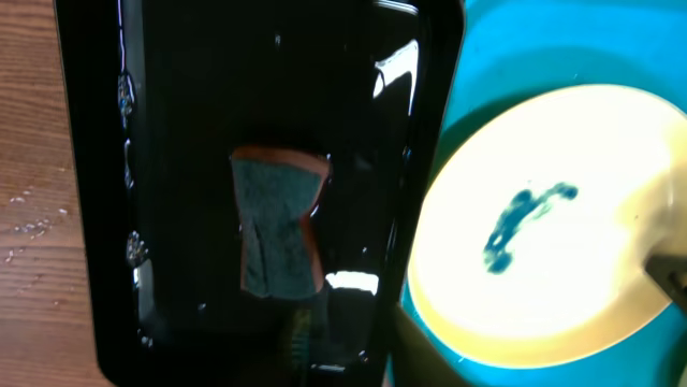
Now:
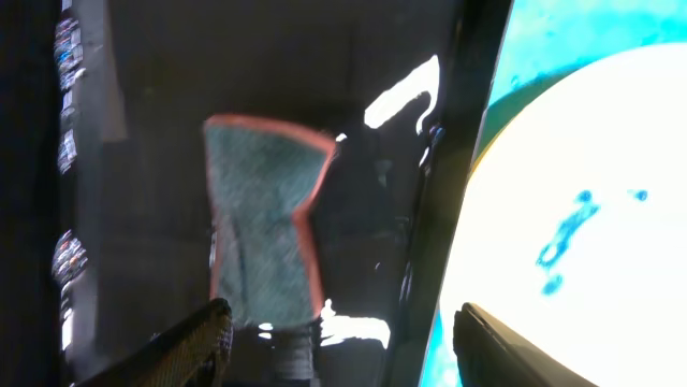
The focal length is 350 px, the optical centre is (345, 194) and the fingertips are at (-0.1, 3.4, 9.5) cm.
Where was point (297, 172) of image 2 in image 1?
[300, 191]
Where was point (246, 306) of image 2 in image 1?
[266, 286]
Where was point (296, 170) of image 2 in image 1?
[300, 190]
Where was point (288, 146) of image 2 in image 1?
[292, 174]
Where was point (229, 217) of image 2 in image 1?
[252, 223]
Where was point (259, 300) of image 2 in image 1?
[275, 281]
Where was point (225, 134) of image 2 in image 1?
[246, 166]
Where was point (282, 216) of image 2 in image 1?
[290, 222]
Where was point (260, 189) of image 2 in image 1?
[273, 205]
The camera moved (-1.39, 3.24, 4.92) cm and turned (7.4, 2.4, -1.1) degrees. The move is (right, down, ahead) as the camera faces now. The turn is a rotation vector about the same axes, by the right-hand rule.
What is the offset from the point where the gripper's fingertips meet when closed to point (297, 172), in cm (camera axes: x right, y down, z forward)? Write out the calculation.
In image 1: (300, 191)
Lens distortion: small
Corrected for the turn = (300, 191) rotated by (-7.4, -2.4, 1.1) degrees = (284, 236)
Shift in y = 236 - 172 = 64 px
Pixels from centre = 236 - 194 = 42 px
Depth = (focal length * move down - pixels from centre * move ahead) / shift = (350 * 3.24 - 42 * 4.92) / 64 = (1134 - 206.64) / 64 = 927.36 / 64 = 14.5 cm
Right of the camera = (x - centre x) * depth / focal length = (297 - 345) * 14.5 / 350 = -2.0 cm
Down from the camera = (y - centre y) * depth / focal length = (172 - 194) * 14.5 / 350 = -0.9 cm
From the fingertips = (right, down, depth) - fingertips = (-2.0, -0.9, 14.5) - (-0.1, 3.4, 9.5) = (-1.9, -4.3, 5.0) cm
Between the fingers? no
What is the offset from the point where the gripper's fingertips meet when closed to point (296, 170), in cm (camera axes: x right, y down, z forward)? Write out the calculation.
In image 1: (300, 190)
Lens distortion: small
Corrected for the turn = (300, 190) rotated by (-7.4, -2.4, 1.1) degrees = (284, 234)
Shift in y = 234 - 170 = 64 px
Pixels from centre = 234 - 194 = 40 px
Depth = (focal length * move down - pixels from centre * move ahead) / shift = (350 * 3.24 - 40 * 4.92) / 64 = (1134 - 196.8) / 64 = 937.2 / 64 = 14.6 cm
Right of the camera = (x - centre x) * depth / focal length = (296 - 345) * 14.6 / 350 = -2.0 cm
Down from the camera = (y - centre y) * depth / focal length = (170 - 194) * 14.6 / 350 = -1.0 cm
From the fingertips = (right, down, depth) - fingertips = (-2.0, -1.0, 14.6) - (-0.1, 3.4, 9.5) = (-1.9, -4.4, 5.1) cm
Between the fingers? no
